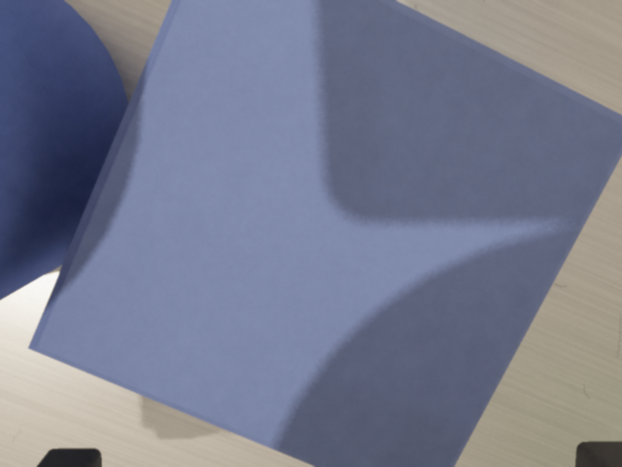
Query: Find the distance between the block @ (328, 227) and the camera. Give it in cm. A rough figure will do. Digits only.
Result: 6
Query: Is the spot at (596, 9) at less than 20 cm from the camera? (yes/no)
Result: yes
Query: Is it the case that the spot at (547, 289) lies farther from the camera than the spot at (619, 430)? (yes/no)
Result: no
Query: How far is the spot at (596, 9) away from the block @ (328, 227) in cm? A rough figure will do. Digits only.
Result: 9
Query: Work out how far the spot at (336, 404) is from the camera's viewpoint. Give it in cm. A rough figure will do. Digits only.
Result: 7
